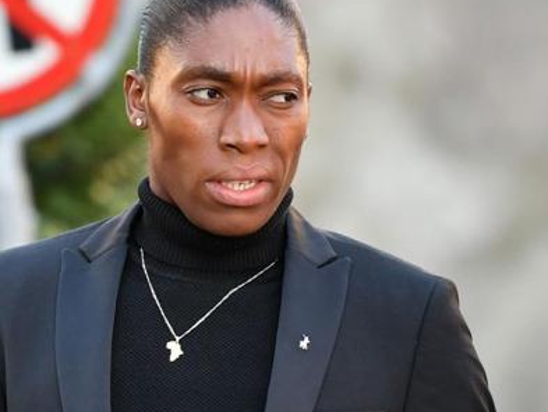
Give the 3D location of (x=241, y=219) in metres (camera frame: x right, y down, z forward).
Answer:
(-0.05, 0.02, 6.05)

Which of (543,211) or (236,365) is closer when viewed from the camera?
(236,365)

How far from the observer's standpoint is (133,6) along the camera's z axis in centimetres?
904

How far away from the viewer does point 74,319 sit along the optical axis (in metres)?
6.22

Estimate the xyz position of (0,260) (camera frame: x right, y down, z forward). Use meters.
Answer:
(-0.47, 0.09, 6.47)

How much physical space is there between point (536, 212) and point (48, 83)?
10422 mm

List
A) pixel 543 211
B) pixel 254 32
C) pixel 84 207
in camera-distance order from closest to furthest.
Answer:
pixel 254 32 → pixel 84 207 → pixel 543 211

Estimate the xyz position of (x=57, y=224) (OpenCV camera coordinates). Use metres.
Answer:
(-0.62, 0.05, 10.84)

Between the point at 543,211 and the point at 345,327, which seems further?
the point at 543,211

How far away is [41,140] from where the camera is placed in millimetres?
10983

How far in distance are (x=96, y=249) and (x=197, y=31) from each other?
0.58 meters

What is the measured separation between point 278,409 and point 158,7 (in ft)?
2.40

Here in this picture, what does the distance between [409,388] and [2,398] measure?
0.67 m

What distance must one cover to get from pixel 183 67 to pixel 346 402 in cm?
59

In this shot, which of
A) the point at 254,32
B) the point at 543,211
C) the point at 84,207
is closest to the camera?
the point at 254,32

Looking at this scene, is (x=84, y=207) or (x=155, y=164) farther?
(x=84, y=207)

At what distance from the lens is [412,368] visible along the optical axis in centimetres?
617

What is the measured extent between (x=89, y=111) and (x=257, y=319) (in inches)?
187

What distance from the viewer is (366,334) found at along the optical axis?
618 cm

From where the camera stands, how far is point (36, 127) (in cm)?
902

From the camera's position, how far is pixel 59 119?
9016mm

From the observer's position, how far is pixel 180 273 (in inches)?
251

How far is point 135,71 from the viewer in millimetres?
6368
